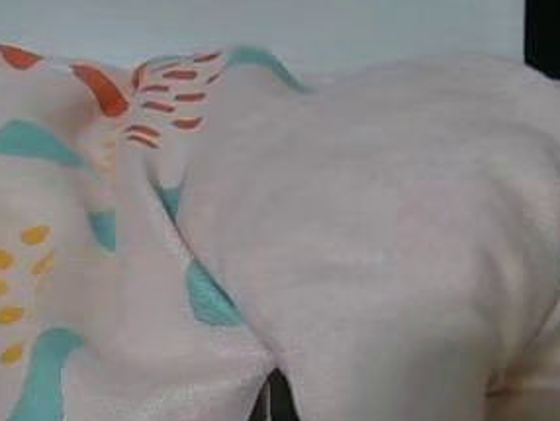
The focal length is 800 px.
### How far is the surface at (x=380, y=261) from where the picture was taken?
9.8 centimeters

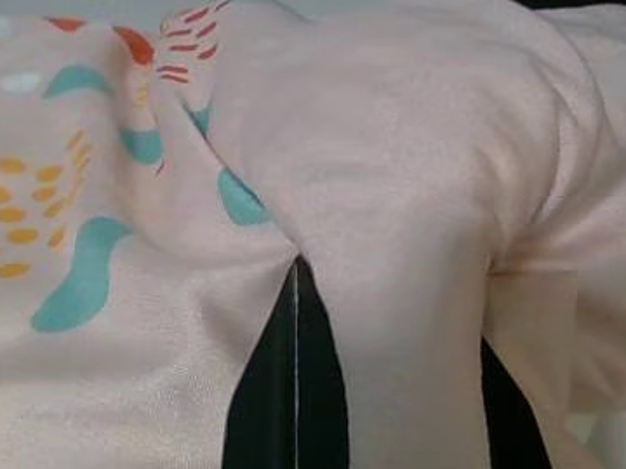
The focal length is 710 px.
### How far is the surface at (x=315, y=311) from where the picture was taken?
7.9 centimeters

